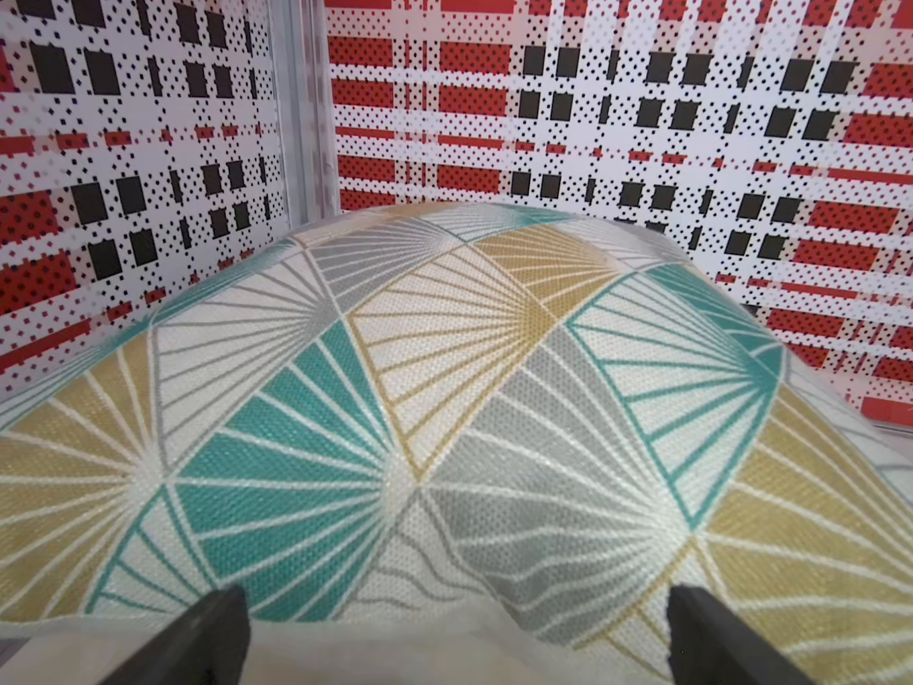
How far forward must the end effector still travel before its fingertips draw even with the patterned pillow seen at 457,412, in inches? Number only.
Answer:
2.2
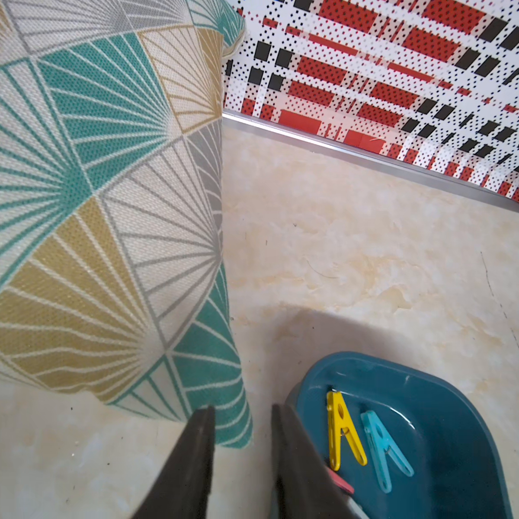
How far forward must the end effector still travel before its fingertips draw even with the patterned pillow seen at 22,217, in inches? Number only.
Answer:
2.2
